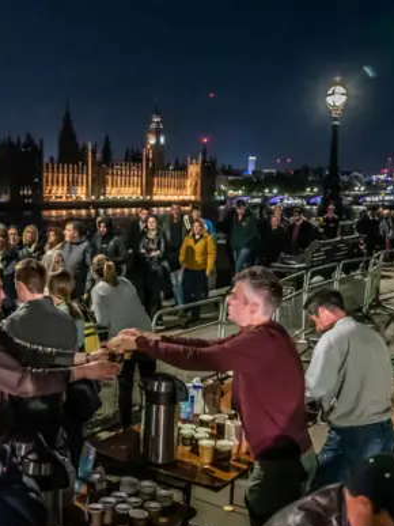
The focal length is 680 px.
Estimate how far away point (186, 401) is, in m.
4.822
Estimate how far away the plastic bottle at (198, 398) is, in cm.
497.3
